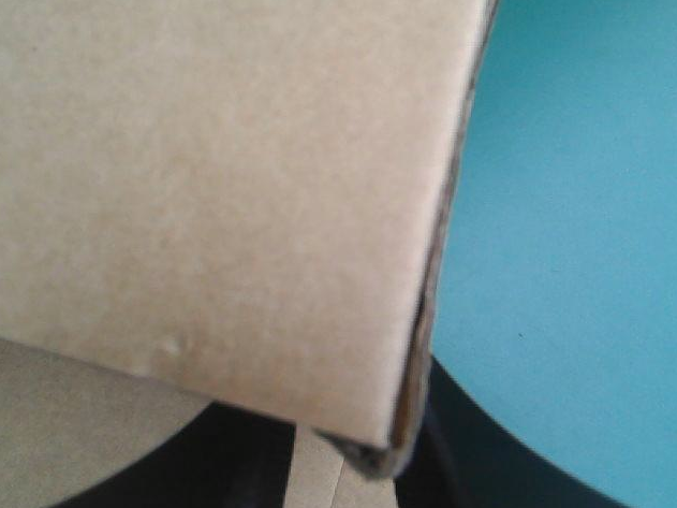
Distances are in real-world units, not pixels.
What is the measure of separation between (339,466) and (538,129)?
0.595 feet

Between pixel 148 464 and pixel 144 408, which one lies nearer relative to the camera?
pixel 148 464

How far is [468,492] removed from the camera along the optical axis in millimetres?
65

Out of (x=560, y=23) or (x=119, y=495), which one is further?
(x=560, y=23)

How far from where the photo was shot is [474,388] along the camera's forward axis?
239mm

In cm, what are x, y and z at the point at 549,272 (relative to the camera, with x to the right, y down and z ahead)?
(9.7, 0.8, 24.6)

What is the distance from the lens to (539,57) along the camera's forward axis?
10.44 inches

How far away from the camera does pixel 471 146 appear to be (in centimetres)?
26.0

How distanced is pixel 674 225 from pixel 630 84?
72mm

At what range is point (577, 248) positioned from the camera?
0.809ft

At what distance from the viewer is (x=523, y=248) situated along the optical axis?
24.9cm

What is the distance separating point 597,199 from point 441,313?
9.1 cm

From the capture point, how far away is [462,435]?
80 millimetres

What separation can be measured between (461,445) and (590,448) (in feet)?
0.611

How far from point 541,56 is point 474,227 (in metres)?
0.095

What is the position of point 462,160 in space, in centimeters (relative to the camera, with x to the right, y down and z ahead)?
(6.1, -4.6, 25.9)

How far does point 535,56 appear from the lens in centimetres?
26.5

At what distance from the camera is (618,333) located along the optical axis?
239 millimetres

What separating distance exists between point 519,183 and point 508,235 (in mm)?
27

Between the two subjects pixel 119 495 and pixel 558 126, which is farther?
pixel 558 126

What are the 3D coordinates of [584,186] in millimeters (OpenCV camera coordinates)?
(116, -32, 252)
